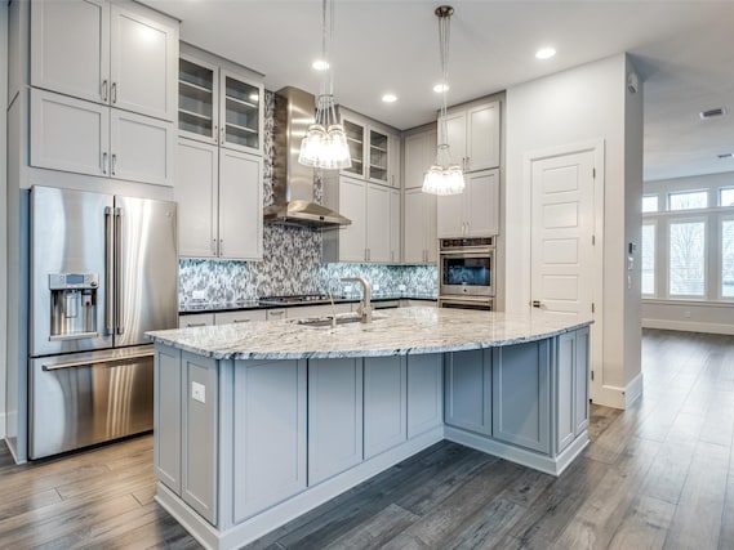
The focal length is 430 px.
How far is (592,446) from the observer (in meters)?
2.98

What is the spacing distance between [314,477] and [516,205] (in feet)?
11.2

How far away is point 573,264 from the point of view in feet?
13.2

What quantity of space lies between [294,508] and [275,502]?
0.44 ft

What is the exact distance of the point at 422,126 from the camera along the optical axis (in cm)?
560

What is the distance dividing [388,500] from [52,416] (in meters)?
2.17

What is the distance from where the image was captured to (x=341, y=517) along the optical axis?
2.10m

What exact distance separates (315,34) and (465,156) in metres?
2.18

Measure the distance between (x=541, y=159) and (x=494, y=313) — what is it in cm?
191

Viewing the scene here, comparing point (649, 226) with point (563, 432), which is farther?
point (649, 226)

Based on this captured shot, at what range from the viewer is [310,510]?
214 centimetres

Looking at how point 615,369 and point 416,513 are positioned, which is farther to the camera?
point 615,369

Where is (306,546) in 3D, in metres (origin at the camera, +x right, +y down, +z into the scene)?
(-0.27, 1.19, 1.88)

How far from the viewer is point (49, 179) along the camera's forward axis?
108 inches

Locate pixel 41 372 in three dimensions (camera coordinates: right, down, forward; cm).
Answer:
(-202, 61, 267)

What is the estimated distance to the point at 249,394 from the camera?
185 cm

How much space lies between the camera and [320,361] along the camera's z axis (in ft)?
7.05

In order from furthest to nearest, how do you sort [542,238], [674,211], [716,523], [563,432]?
[674,211]
[542,238]
[563,432]
[716,523]

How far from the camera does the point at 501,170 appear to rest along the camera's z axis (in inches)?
182

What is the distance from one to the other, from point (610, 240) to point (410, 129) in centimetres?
300

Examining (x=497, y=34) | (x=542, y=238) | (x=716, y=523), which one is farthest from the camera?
(x=542, y=238)

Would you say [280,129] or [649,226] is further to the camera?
[649,226]

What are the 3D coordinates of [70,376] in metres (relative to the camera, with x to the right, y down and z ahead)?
(-1.90, 0.65, 2.76)
